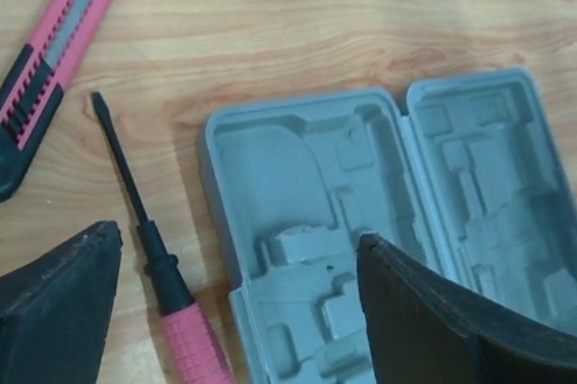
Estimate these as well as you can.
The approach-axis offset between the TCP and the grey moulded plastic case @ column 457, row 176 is 127 millimetres.
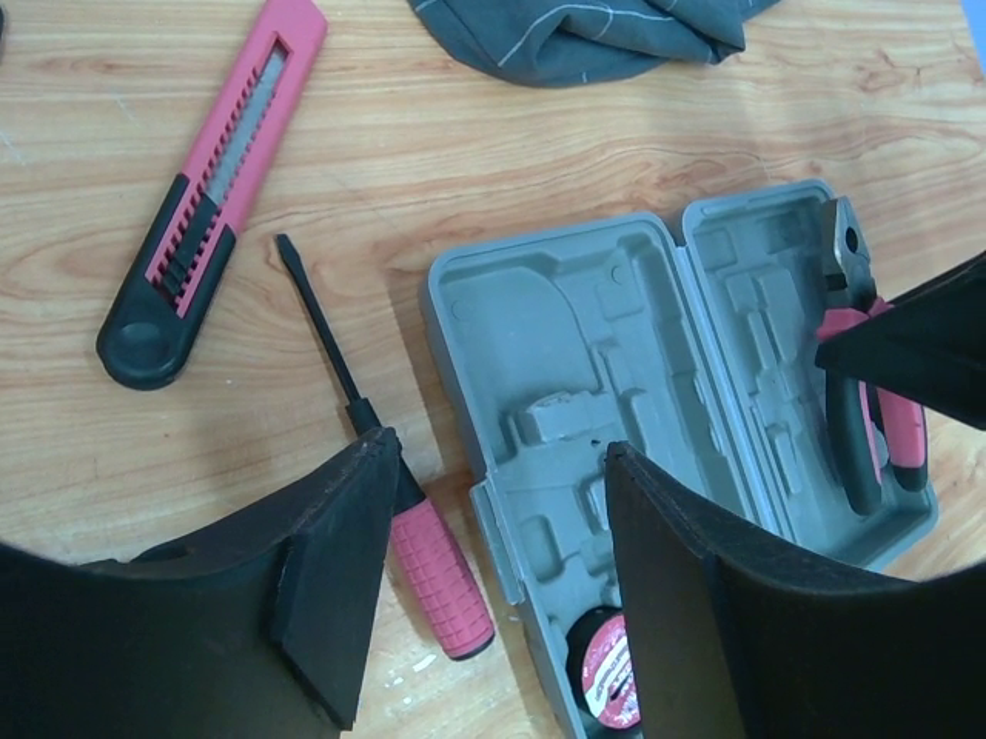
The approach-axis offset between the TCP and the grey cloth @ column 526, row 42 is 185 millimetres.
